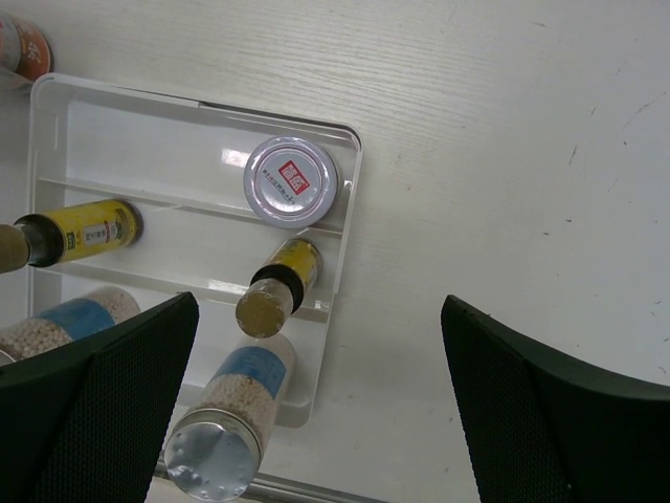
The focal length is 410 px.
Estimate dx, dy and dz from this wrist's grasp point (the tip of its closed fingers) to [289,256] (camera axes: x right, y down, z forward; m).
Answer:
(-0.027, -0.018, 0.151)

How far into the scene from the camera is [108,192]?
371mm

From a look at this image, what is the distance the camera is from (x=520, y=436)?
86mm

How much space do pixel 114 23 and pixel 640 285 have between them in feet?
1.696

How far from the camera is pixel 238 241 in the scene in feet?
1.231

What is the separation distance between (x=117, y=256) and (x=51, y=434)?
0.348 meters

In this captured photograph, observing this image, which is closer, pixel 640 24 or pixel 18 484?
pixel 18 484

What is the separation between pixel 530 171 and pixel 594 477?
331mm

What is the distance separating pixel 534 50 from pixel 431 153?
4.53 inches

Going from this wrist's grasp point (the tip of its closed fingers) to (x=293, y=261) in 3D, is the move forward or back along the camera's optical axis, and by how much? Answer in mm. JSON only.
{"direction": "forward", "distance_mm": 140}

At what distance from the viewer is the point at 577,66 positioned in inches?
13.11

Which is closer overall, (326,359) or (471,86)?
(471,86)

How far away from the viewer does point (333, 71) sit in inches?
13.68

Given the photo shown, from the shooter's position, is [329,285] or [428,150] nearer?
[428,150]

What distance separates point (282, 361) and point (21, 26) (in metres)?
0.349

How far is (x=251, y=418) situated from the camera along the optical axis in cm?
26.3

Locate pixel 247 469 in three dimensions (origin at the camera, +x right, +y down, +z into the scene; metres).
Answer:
(-0.053, 0.129, 0.248)

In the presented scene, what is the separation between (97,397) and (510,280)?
35.1 centimetres

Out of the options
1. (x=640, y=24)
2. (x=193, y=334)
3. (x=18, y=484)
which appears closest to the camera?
(x=18, y=484)

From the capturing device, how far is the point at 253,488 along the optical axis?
0.430 m

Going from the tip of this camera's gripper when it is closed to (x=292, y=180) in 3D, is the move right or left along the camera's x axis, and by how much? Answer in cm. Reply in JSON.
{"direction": "left", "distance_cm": 2.2}

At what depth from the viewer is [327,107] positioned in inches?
13.90

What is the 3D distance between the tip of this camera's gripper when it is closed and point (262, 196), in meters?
0.140

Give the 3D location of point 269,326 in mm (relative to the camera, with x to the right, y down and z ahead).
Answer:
(-36, 38, 226)

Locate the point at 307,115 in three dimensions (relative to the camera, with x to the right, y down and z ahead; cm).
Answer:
(-2.4, -12.3, 35.5)

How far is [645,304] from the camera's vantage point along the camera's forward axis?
0.364 metres

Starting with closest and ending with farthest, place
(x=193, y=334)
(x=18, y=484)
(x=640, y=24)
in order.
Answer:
(x=18, y=484)
(x=193, y=334)
(x=640, y=24)
